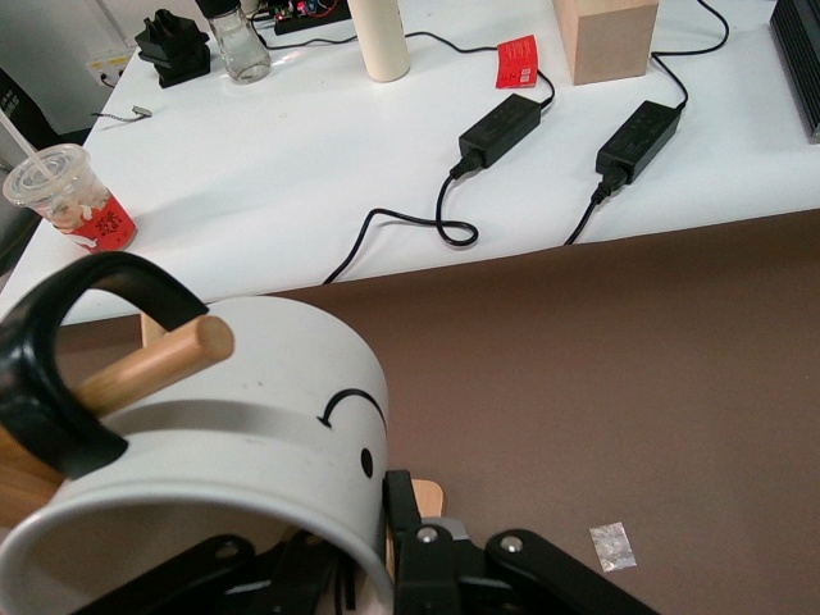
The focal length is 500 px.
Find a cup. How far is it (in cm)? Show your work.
Location: (72, 199)
Endpoints: (57, 228), (93, 170)
Apparent size = sqrt((93 - 57)**2 + (228 - 170)**2) = 68 px
Actual size ~ 8.0 cm
Distance from the camera = focal length * actual size / apparent size = 500 * 8.0 / 68 = 58.8 cm
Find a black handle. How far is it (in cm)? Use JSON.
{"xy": [41, 413], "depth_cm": 10.0}
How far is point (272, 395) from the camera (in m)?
0.137
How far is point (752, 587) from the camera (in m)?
0.326
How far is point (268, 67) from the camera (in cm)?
82.7
